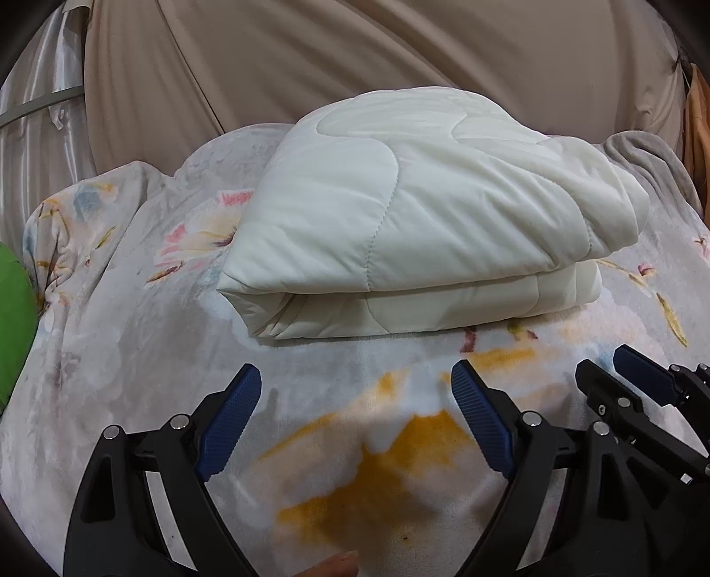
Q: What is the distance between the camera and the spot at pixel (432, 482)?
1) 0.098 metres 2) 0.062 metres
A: 1)
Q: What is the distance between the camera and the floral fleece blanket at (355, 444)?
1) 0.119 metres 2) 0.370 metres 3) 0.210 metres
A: 1)
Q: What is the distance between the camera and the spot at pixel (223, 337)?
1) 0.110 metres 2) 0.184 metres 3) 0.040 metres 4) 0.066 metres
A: 2)
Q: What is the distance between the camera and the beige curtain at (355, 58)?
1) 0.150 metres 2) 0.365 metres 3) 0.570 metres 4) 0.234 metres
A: 2)
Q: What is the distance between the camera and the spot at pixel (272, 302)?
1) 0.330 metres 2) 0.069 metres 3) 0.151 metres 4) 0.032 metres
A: 3)
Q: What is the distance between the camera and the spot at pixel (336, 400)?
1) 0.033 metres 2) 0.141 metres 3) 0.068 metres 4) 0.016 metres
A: 2)
